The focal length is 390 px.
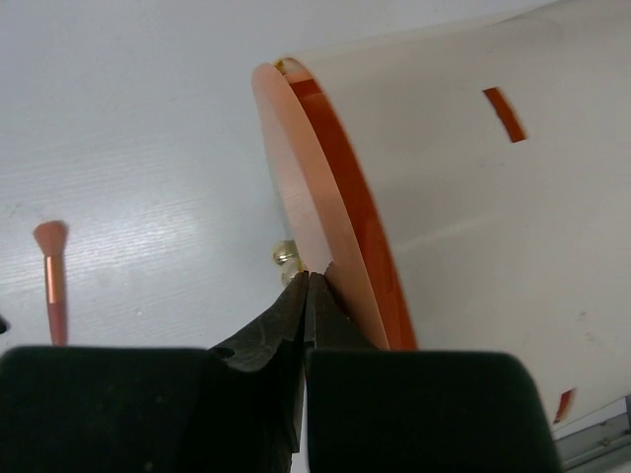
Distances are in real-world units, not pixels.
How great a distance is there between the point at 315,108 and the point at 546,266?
0.311 ft

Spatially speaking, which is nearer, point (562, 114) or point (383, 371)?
point (383, 371)

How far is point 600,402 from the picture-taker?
0.155 m

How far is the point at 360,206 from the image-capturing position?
4.85 inches

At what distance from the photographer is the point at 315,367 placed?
0.033 meters

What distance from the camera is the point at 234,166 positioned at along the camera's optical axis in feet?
1.143

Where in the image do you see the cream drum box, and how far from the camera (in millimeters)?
[473,197], 125 millimeters

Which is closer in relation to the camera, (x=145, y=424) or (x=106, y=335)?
(x=145, y=424)

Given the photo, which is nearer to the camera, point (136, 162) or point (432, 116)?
point (432, 116)

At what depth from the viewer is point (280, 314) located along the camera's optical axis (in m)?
0.099

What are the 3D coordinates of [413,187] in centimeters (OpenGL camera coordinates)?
(2.9, 1.5, -12.4)

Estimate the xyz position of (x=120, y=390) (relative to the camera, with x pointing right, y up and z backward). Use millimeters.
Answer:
(-17, -13, -31)

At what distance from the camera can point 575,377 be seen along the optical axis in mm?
141

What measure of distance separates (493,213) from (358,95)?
6.1 cm

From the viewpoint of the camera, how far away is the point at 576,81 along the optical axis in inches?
5.47

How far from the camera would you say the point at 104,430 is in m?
0.030

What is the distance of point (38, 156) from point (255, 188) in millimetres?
180

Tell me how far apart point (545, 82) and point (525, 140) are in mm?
27
